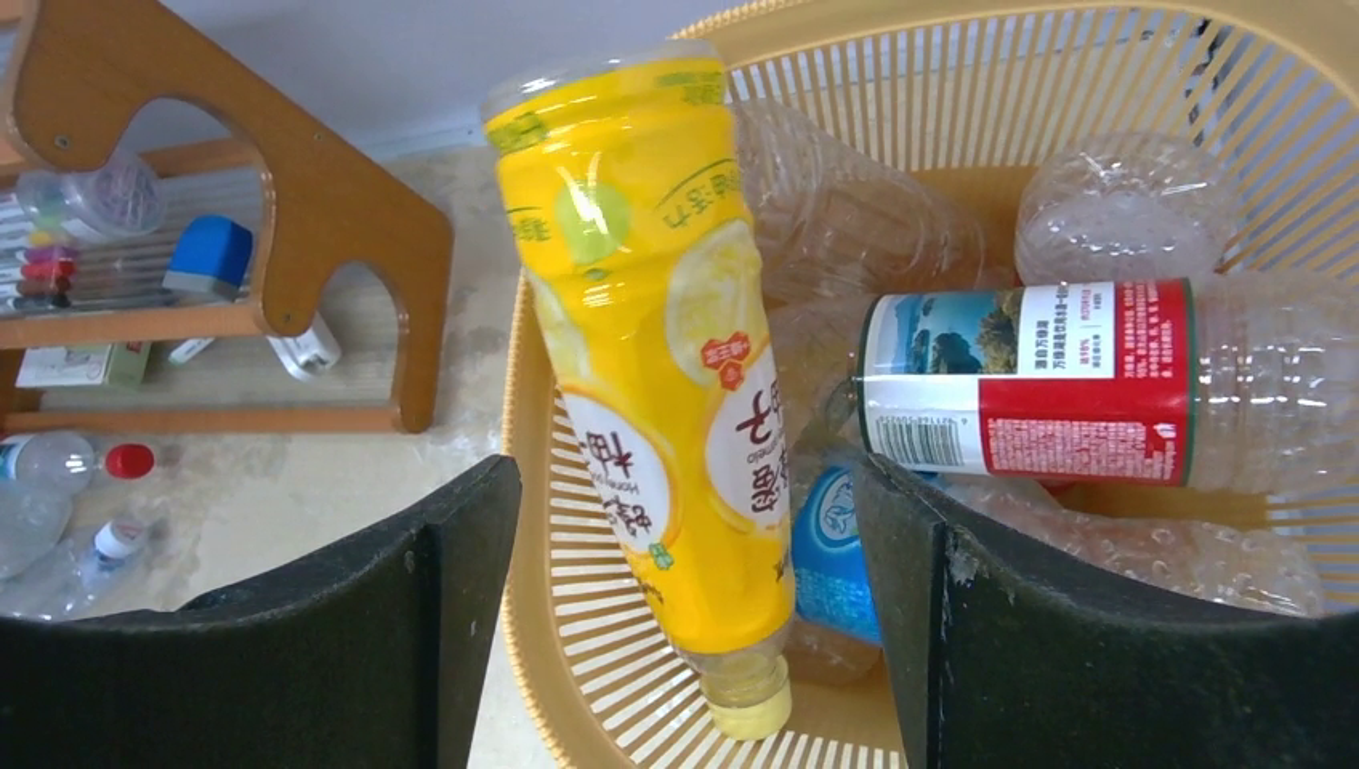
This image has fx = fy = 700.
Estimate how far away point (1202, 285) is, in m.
0.19
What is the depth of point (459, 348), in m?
0.58
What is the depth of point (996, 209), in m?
0.28
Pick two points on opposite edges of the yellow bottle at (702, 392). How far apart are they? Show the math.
True size ≈ 5.6 cm
Opposite edges: (572, 422), (774, 376)
Size in pixels = √((774 - 572)² + (422 - 376)²) = 207 px
